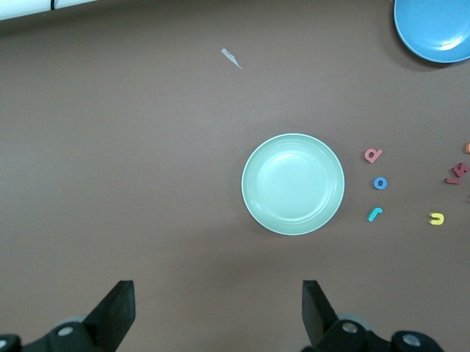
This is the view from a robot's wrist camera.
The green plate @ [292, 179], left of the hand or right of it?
right
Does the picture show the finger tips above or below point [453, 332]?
above
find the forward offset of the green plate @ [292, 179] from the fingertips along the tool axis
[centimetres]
40.6
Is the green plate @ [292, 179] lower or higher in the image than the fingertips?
higher
